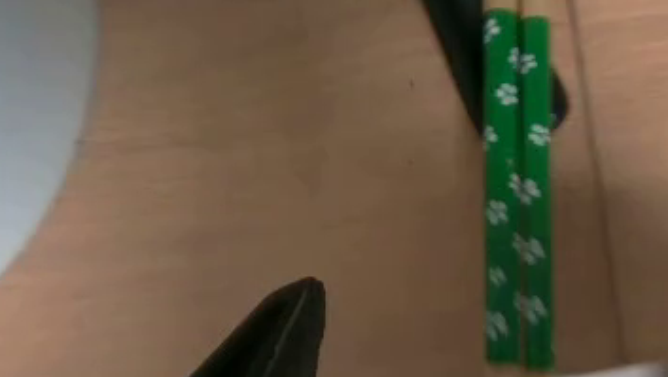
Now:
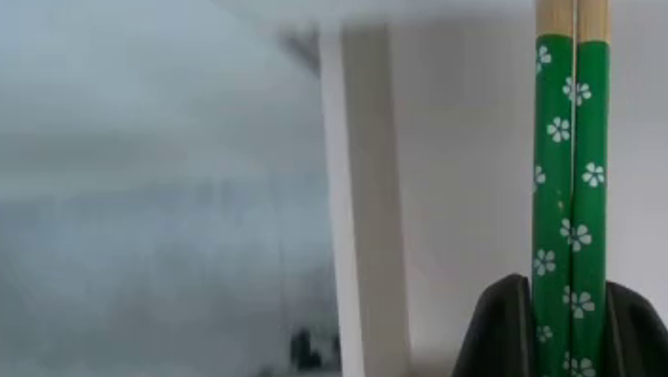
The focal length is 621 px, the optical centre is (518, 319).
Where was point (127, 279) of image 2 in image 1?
out of view
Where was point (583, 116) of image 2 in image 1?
moved
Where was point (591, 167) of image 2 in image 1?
moved
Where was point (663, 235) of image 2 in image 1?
out of view
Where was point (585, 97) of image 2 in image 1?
moved
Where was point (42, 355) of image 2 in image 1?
out of view
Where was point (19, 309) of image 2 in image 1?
out of view
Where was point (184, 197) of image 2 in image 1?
out of view
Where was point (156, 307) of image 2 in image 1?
out of view
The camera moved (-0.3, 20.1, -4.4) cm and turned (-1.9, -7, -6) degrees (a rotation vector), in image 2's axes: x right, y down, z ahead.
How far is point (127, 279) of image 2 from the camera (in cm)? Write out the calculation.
Match in image 1: out of view, so can't triangulate
Depth ≈ 104.9 cm
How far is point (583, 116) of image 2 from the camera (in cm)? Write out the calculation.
Match in image 1: it moved, so can't triangulate
Depth ≈ 13.6 cm
